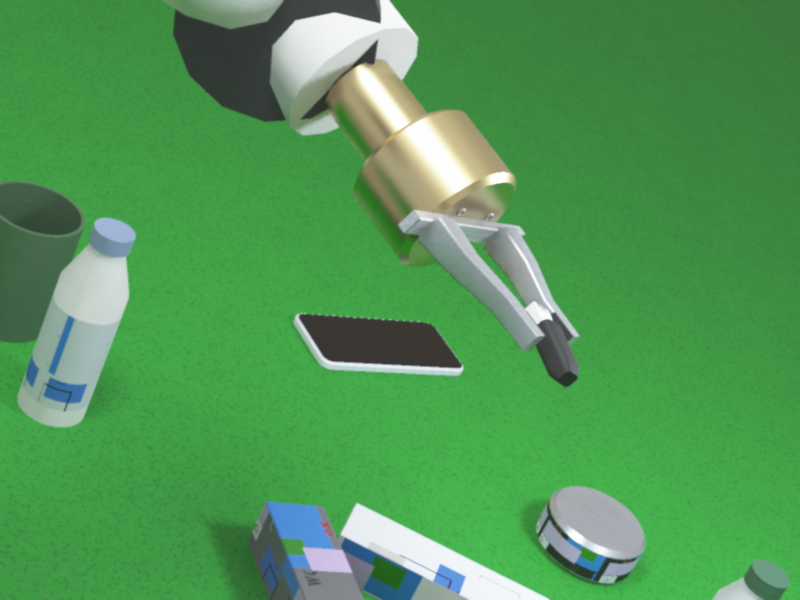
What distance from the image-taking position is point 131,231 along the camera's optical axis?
119.9 centimetres

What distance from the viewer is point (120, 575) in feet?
3.736

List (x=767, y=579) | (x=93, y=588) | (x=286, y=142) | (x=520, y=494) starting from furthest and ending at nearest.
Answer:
(x=286, y=142) > (x=520, y=494) > (x=767, y=579) > (x=93, y=588)

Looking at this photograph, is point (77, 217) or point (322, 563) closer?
point (322, 563)

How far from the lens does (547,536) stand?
4.431ft

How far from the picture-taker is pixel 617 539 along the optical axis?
4.423 ft

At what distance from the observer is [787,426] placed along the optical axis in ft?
5.614

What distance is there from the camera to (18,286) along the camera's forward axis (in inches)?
50.50

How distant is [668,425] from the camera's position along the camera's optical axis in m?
1.615

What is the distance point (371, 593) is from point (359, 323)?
361mm

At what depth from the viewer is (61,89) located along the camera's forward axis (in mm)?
1703

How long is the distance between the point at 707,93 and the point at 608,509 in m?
1.268

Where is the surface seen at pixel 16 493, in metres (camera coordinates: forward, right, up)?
(1.167, -0.263, -0.133)

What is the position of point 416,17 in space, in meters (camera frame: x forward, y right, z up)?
(2.296, 0.022, 0.382)

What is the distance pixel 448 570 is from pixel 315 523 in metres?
0.103

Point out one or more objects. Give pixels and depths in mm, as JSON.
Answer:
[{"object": "mug", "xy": [33, 254], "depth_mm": 1270}, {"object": "plug", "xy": [554, 348], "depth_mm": 829}]

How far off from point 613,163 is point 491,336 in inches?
22.66
